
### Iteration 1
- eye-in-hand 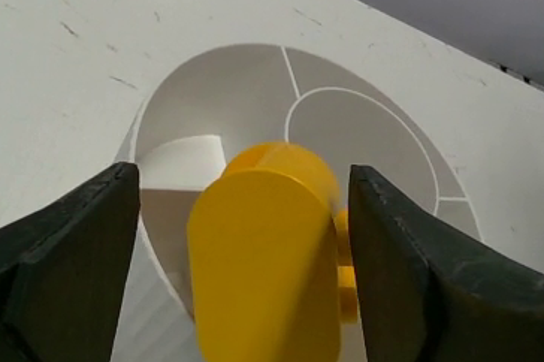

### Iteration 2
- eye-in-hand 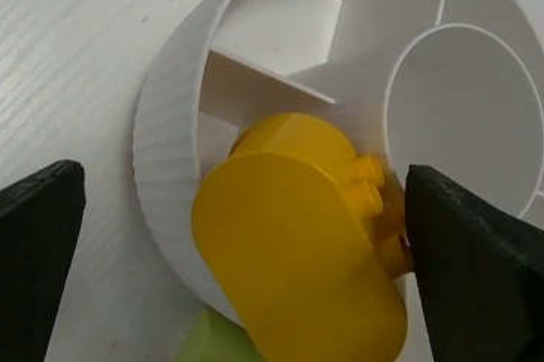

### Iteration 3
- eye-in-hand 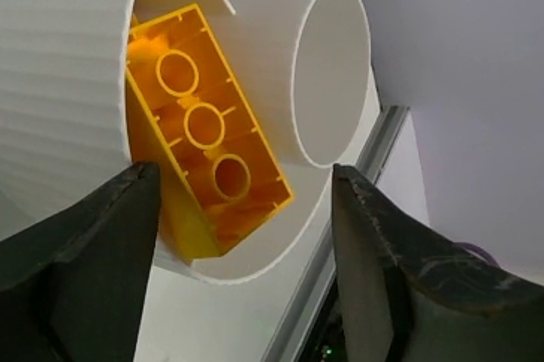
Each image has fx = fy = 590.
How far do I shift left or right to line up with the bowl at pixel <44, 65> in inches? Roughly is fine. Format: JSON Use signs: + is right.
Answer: {"right_in": -2}
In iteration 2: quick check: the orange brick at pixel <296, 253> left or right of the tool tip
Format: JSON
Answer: {"result": "right"}
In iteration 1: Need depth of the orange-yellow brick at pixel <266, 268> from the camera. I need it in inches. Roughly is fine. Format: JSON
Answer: {"result_in": 6}
